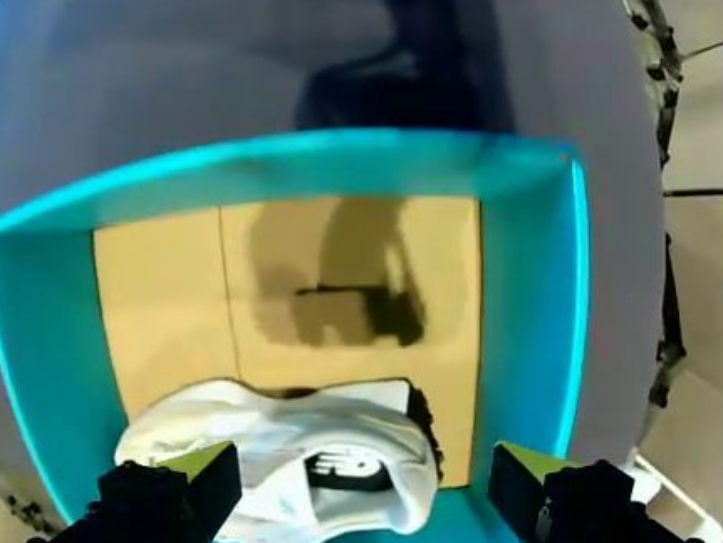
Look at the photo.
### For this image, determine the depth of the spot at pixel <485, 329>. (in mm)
277 mm

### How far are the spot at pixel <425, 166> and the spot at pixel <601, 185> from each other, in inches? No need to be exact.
9 in

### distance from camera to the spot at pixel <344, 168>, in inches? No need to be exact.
7 in

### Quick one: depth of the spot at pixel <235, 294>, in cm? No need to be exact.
28 cm

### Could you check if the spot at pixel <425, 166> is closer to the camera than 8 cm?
no

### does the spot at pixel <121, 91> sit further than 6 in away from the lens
yes

